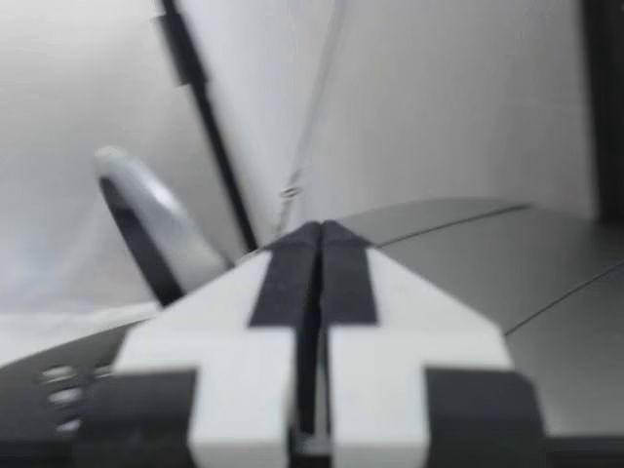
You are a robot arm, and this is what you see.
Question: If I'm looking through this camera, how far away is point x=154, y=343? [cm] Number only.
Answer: 6.9

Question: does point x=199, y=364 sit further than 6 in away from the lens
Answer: no

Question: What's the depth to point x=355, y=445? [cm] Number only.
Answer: 5.6

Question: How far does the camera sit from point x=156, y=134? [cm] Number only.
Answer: 84.0

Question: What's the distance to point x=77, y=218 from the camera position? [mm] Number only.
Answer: 867

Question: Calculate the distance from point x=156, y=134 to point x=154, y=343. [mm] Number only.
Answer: 809

